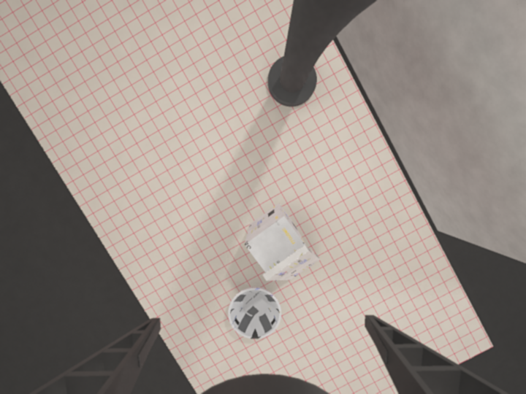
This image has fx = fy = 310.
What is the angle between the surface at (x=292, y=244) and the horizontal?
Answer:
about 0°
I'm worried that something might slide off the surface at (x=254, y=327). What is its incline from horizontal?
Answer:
about 61°
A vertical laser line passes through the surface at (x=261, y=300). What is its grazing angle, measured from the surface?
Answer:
about 89°
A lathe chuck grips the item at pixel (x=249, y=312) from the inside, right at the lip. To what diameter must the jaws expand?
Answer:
about 92 millimetres
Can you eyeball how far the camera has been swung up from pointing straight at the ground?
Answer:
about 6°
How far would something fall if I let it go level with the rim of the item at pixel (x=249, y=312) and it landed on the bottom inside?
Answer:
about 42 millimetres
